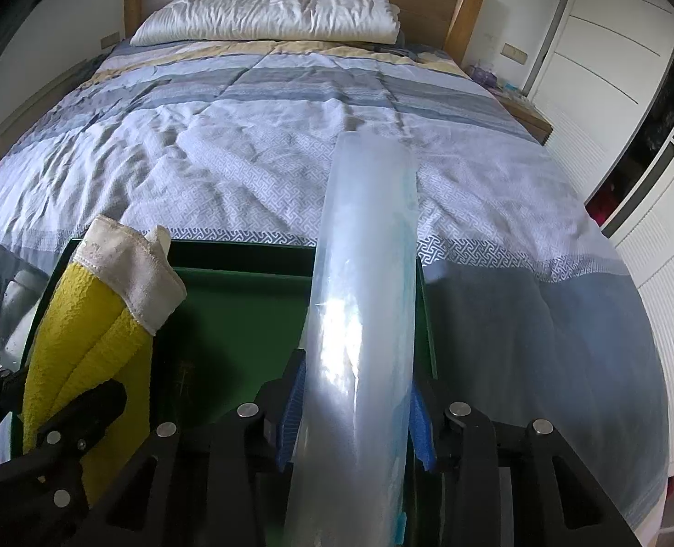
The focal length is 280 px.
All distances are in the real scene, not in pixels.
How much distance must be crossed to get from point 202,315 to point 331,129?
26.0 centimetres

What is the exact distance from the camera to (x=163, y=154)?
27.5 cm

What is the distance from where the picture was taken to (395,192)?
131 mm

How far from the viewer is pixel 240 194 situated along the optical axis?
0.771ft

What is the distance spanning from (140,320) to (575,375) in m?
0.273

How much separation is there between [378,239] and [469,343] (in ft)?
0.323

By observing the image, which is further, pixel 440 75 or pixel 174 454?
pixel 440 75

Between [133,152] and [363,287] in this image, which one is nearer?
[363,287]

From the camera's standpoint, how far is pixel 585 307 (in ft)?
0.607

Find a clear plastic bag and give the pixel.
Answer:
(361, 318)

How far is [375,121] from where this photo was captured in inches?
13.50

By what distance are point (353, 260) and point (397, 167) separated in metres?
0.057

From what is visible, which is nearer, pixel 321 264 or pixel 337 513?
pixel 337 513

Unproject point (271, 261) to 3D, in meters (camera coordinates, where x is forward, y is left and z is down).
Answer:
(0.179, 0.041, -0.008)

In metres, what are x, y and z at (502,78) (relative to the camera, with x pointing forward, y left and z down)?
(1.001, -0.800, -0.987)

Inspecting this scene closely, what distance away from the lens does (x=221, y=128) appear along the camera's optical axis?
0.308 metres

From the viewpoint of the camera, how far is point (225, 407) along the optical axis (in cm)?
13.6

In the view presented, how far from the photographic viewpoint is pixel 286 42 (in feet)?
2.137
